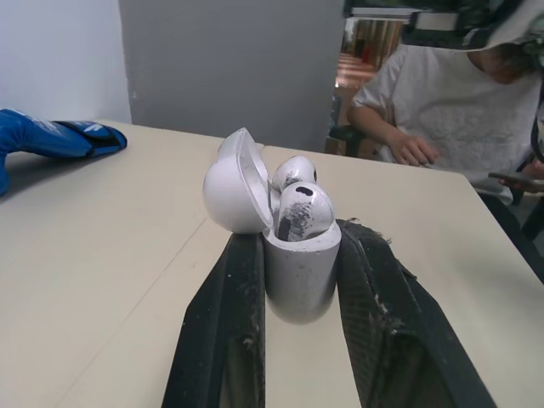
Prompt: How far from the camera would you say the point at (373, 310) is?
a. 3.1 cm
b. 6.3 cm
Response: b

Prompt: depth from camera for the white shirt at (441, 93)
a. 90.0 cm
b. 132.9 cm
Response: a

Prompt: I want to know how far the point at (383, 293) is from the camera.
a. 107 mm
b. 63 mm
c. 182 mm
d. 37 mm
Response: b

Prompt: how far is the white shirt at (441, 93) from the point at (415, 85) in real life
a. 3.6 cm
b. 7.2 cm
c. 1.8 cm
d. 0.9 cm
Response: b

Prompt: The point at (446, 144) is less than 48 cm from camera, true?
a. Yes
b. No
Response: b

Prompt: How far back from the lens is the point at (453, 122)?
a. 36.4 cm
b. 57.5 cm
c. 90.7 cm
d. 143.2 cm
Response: c

